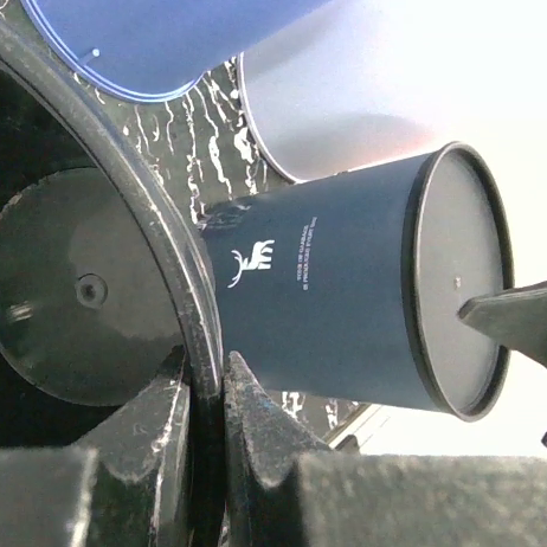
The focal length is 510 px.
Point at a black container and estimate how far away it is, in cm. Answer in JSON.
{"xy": [354, 255], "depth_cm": 39.0}
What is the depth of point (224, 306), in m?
0.491
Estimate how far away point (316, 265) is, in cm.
41.4
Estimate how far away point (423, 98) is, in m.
0.520
